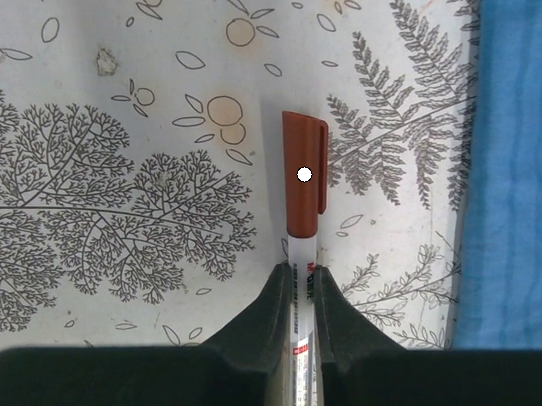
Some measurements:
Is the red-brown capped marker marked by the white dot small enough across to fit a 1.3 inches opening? yes
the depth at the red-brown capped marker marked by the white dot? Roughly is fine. 5 inches
